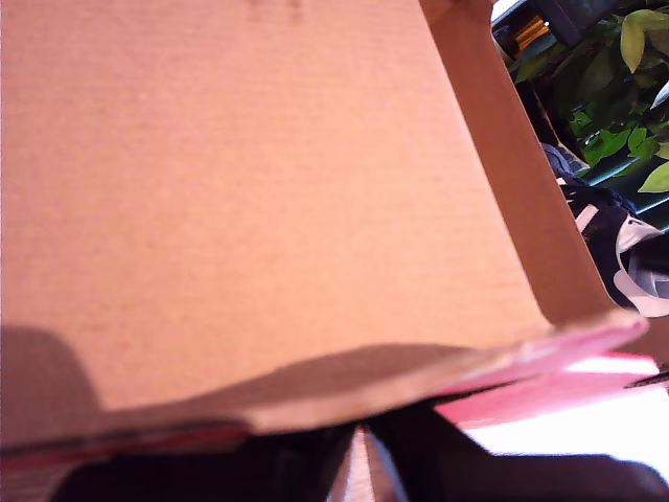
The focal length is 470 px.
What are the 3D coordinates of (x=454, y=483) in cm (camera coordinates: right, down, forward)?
(1.2, 2.5, 5.3)

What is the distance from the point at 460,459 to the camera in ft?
0.186

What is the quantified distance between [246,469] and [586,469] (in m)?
0.039

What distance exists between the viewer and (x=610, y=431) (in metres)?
0.430

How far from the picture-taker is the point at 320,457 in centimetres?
7.8

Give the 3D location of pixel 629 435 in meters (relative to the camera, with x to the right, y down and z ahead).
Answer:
(0.275, 0.170, 0.461)

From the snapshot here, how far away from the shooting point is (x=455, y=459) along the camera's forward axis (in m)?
0.057

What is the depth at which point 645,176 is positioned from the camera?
2.487 feet

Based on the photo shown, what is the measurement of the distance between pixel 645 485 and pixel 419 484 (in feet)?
0.085

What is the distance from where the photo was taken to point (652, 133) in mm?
686

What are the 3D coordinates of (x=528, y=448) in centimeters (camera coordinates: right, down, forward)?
(12.1, 12.5, 31.7)

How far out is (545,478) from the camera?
0.053 meters

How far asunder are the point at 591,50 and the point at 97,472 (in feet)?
2.325

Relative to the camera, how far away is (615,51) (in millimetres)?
580

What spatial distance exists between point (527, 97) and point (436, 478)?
0.723m

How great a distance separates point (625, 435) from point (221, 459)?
505 mm

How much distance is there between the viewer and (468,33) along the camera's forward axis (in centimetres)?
34.0

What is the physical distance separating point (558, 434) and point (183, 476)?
1.202ft
